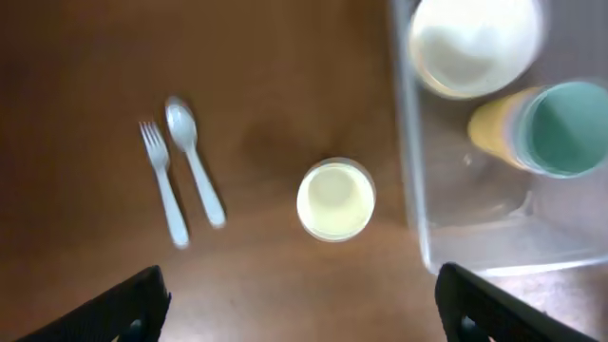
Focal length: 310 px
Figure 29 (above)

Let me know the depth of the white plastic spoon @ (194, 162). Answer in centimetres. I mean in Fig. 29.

39.3 centimeters

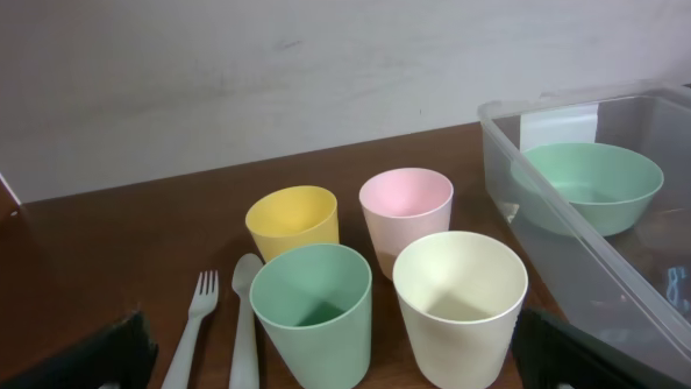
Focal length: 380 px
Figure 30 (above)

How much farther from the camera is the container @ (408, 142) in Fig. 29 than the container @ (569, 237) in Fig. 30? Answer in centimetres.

12.0 centimeters

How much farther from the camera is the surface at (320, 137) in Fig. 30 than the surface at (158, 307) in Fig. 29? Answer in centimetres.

52.6 centimeters

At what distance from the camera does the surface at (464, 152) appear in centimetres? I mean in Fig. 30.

53.4 centimeters

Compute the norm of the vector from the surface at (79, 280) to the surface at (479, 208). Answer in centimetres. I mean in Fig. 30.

45.9 centimeters

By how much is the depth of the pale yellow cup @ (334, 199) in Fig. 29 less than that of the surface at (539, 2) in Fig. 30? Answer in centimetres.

22.1 centimeters

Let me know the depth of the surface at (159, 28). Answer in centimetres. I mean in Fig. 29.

37.8 centimeters

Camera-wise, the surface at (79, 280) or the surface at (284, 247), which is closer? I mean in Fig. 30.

the surface at (284, 247)

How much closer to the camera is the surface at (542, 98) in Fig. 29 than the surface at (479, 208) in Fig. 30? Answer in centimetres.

17.3 centimeters

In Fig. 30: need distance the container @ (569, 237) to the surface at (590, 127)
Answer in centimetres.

21.5 centimeters

